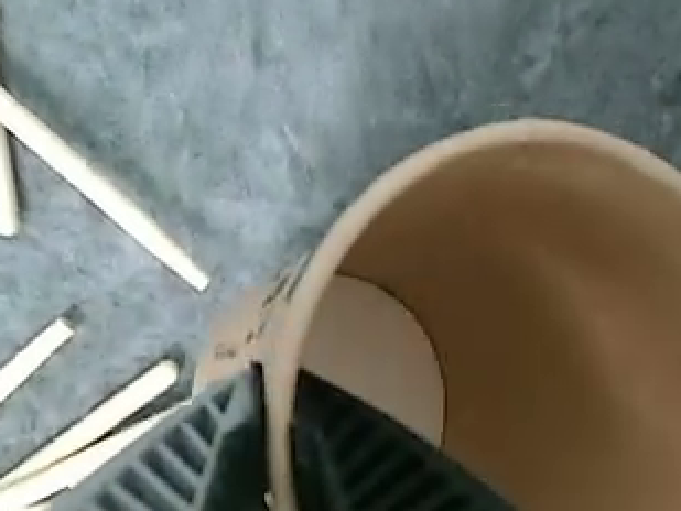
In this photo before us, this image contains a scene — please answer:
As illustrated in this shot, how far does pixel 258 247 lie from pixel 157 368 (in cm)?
3.7

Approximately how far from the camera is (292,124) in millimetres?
224

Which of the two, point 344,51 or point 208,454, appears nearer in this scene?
point 208,454

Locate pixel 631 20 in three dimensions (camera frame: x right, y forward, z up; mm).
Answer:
(65, 222, 52)

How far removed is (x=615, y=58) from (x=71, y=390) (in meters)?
0.146

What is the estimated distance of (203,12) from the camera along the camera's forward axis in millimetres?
220

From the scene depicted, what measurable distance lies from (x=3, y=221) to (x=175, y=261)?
0.039 metres

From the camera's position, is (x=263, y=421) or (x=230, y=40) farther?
(x=230, y=40)

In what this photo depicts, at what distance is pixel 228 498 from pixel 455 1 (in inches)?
5.69

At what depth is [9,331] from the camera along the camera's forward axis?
0.230 metres

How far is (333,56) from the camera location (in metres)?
0.222

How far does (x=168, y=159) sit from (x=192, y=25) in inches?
1.17

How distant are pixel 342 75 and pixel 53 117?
64 mm

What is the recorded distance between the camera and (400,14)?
0.724 feet

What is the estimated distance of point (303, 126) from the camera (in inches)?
8.82

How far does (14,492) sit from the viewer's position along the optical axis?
0.760 ft

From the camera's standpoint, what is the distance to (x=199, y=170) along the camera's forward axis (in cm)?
22.5

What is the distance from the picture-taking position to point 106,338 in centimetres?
23.1

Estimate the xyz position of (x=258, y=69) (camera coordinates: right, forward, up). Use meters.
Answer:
(-0.018, 0.222, 0.041)

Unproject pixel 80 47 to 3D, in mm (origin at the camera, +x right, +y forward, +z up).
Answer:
(-57, 221, 45)
